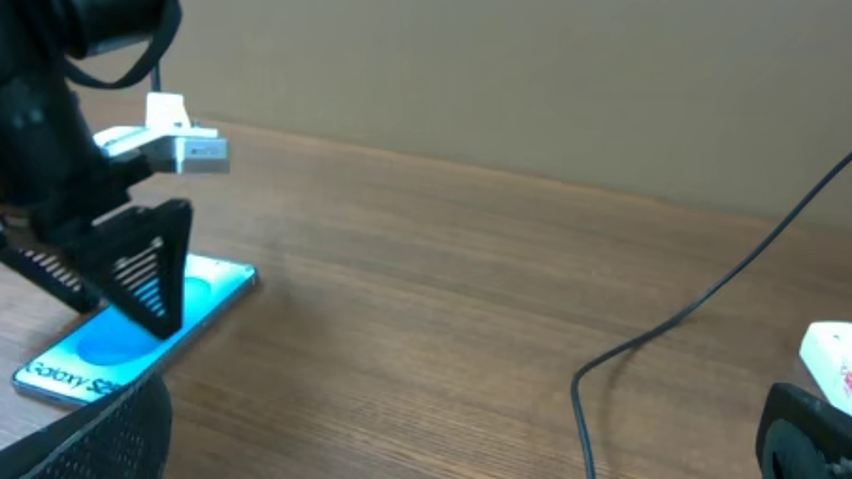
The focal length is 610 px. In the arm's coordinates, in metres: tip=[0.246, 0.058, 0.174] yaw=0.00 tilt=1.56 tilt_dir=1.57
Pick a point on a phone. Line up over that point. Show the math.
Phone: pixel (108, 351)
Spot straight below the gripper: below the image
Gap right in the image ≈ -0.198 m
Gap up in the image ≈ 0.208 m
Image right, in the arm's axes = (cos(yaw), sin(yaw)) = (cos(0.00), sin(0.00)) = (1.000, 0.000)
Image up, in the arm's axes = (-sin(yaw), cos(yaw)) = (0.000, 1.000)
Move = gap right · image right + gap up · image up = -0.198 · (1.000, 0.000) + 0.208 · (0.000, 1.000) = (-0.198, 0.208) m
Target = tip + move = (0.246, 0.058) + (-0.198, 0.208) = (0.048, 0.266) m
Length of the move = √((-0.198)² + 0.208²) = 0.287 m
Lined up before the move (within 0.02 m)? 0.287 ≥ 0.02, so no
